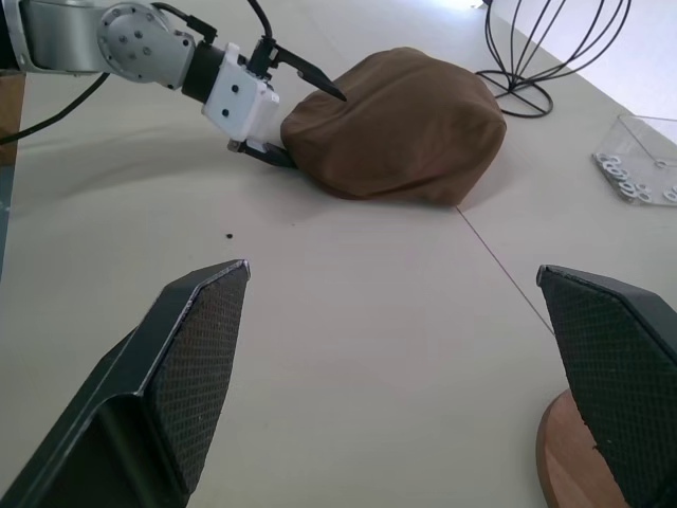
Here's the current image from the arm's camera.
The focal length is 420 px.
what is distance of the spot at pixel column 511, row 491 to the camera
0.258 m.
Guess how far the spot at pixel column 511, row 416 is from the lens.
0.290 m.
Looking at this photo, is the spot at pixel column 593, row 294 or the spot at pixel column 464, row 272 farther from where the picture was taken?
The spot at pixel column 464, row 272.
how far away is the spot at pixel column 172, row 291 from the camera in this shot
0.076 m.
